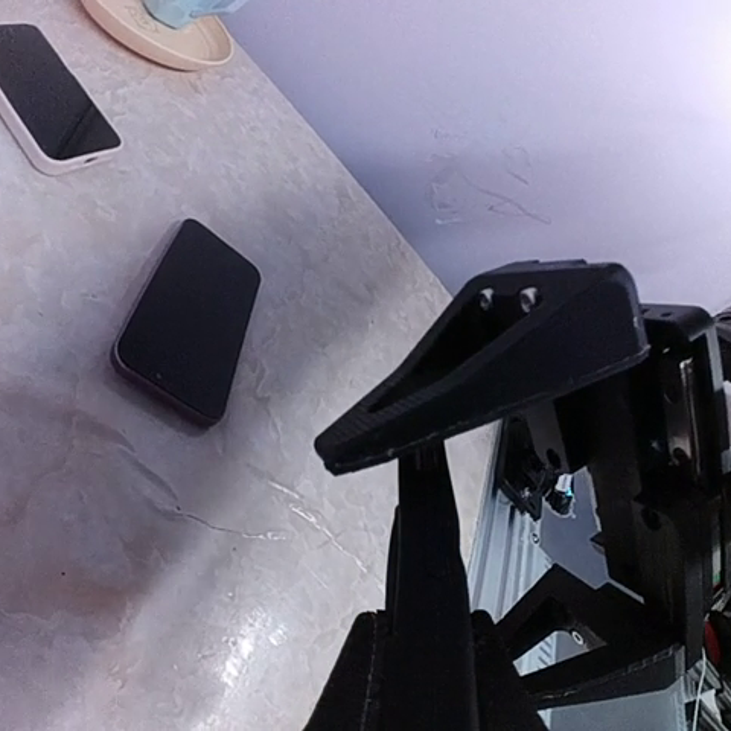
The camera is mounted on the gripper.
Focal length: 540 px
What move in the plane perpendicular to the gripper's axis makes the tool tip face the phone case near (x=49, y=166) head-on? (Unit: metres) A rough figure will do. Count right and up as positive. (-0.22, 0.08)
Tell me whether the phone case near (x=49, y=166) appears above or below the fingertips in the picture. above
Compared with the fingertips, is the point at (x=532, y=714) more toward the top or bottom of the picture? bottom
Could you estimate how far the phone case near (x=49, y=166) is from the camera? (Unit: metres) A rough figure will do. 0.25
